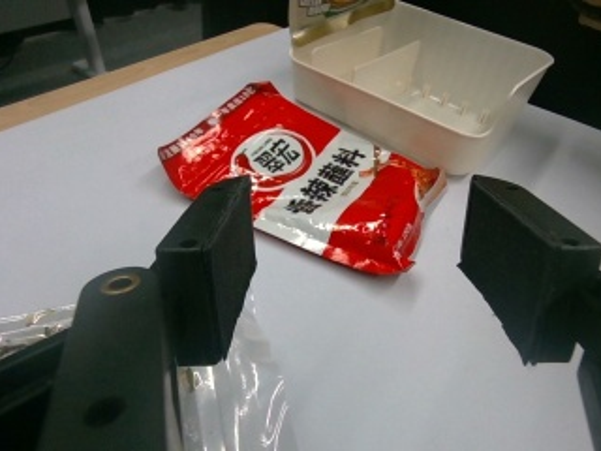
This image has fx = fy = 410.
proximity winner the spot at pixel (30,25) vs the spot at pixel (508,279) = spot at pixel (508,279)
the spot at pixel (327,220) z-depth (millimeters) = 296
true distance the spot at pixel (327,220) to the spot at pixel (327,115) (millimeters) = 171
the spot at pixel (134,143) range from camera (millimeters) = 378
